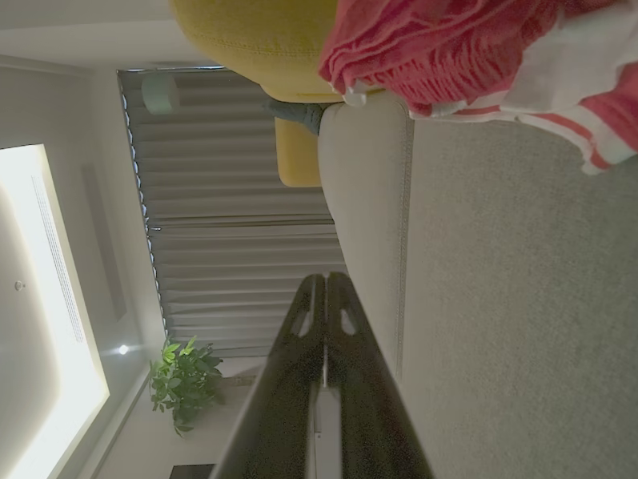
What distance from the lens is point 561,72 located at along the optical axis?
155 millimetres

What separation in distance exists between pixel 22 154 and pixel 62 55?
2.321 feet

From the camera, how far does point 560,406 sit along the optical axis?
6.78 inches

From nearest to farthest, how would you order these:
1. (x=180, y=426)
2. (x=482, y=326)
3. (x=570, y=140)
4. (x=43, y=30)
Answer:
1. (x=570, y=140)
2. (x=482, y=326)
3. (x=43, y=30)
4. (x=180, y=426)

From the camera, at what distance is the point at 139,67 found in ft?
11.251

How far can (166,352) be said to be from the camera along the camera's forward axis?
374.6cm

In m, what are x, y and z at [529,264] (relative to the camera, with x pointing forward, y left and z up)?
(0.191, -0.103, -0.012)

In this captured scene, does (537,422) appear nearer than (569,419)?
No

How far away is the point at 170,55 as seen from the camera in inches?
108.78

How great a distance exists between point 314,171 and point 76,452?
9.601 feet

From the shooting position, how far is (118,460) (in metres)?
3.171

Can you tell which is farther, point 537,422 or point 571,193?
point 537,422

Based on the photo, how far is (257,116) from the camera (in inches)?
145.31

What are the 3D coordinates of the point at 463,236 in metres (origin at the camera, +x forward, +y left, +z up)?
(0.264, -0.097, 0.002)

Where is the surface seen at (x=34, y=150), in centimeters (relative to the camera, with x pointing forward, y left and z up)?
(278.1, 201.0, 63.0)

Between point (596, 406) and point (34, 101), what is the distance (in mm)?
3619

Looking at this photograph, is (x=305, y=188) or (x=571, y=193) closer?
(x=571, y=193)

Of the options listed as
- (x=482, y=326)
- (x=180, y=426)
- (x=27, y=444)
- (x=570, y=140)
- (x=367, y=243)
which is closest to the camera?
(x=570, y=140)

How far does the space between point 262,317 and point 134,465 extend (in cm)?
180.3

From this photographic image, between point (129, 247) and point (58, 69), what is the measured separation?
172.2 cm

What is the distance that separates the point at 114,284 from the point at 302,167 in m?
2.379

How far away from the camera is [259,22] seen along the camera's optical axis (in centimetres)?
49.8

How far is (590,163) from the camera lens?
0.137 metres
